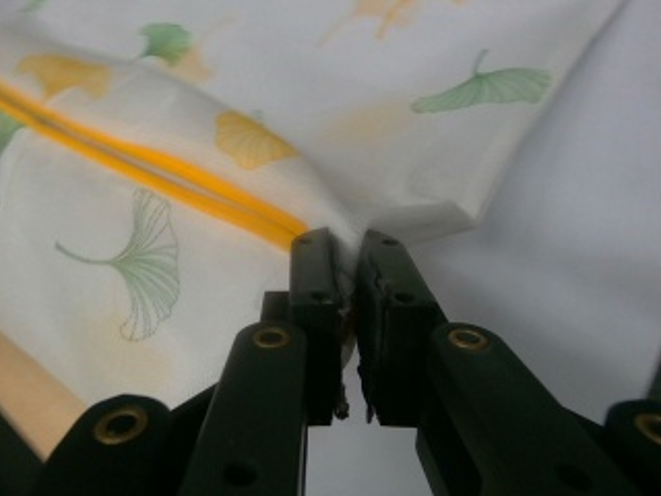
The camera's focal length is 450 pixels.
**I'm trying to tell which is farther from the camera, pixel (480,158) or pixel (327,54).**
Checking pixel (480,158) against pixel (327,54), the farther from the camera turns out to be pixel (327,54).

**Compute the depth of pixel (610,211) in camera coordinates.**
Pixel (610,211) appears at a camera distance of 18.0 cm.

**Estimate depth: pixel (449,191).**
The z-distance from the camera to pixel (449,191) is 19.4 cm.

